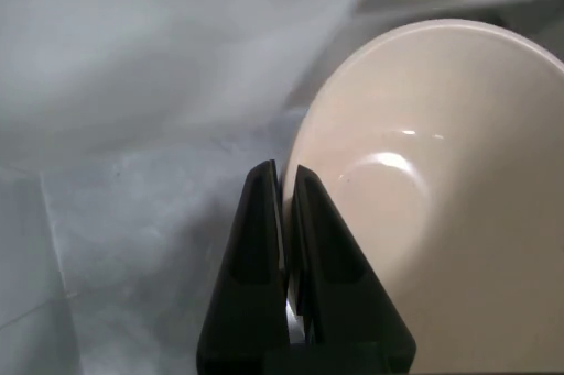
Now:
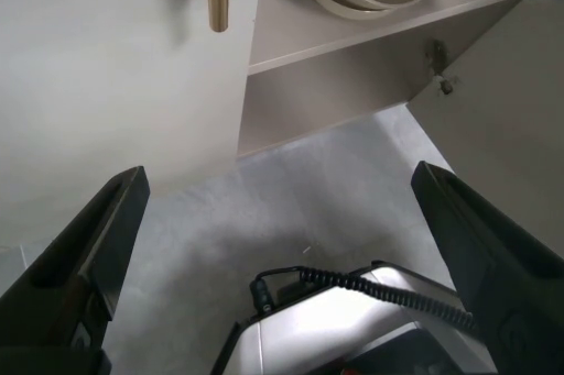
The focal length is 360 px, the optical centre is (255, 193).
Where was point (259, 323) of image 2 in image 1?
hidden
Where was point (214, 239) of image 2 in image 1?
[235, 190]
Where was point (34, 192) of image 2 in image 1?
[83, 121]
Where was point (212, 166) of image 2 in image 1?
[251, 118]
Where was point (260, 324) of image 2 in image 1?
hidden
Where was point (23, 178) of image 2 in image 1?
[80, 106]
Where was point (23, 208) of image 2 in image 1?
[65, 135]
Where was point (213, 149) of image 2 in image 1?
[262, 101]
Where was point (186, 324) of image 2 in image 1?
[199, 269]
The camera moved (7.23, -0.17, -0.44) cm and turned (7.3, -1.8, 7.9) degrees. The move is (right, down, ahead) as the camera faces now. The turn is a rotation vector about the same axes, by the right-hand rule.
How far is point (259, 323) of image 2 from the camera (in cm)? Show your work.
Same point in image 1: hidden, so can't triangulate
Estimated depth ≈ 48.4 cm
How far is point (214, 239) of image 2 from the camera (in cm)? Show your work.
Same point in image 1: (235, 190)
Lens distortion: small
With the camera's turn undone = (235, 190) rotated by (-7.3, 1.8, -7.9) degrees = (249, 238)
Disparity in x = 249 − 214 = 35 px
Pixels from centre = 249 − 255 = -6 px
Depth = (focal length × move right − pixels from centre × move ahead) ÷ disparity = (360 × 7.23 − (-6) × (-0.44)) ÷ 35 = (2602.8 − 2.64) ÷ 35 = 2600.16 ÷ 35 = 74.3 cm
